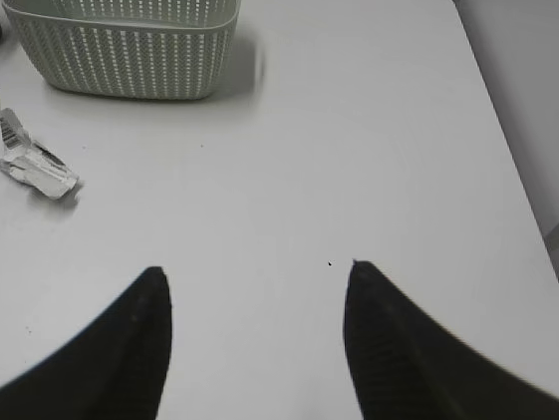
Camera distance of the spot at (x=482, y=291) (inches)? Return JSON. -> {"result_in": 15.7}
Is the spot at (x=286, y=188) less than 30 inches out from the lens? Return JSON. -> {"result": true}
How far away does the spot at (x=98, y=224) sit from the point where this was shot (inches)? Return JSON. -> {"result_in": 15.4}
